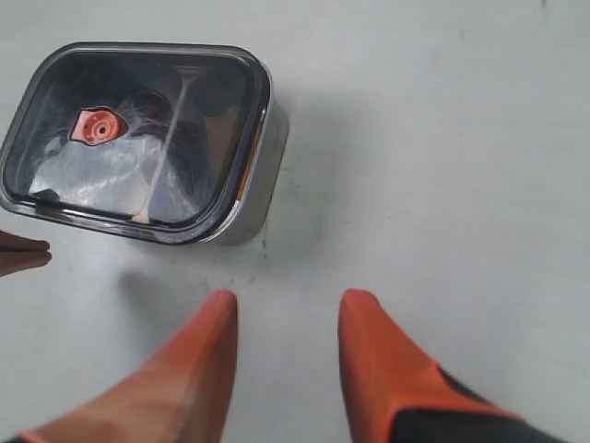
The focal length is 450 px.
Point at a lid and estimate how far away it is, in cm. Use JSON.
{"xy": [130, 142], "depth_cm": 32.1}
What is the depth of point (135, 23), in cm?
49.4
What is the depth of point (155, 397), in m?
0.069
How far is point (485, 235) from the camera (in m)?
0.302
